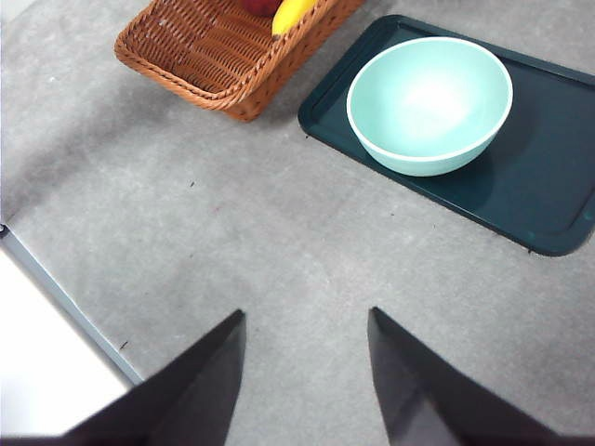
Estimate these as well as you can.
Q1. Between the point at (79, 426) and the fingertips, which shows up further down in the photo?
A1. the point at (79, 426)

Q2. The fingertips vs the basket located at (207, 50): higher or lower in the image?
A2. lower

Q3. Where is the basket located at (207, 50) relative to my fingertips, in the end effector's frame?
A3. 4.4 inches to the left, 3.2 inches up, 16.4 inches forward

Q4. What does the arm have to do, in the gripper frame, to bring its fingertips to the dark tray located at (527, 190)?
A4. 6.7 inches to the right, 0.9 inches down, 8.1 inches forward

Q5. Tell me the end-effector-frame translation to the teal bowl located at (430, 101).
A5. 4.4 inches to the right, 1.4 inches up, 11.1 inches forward

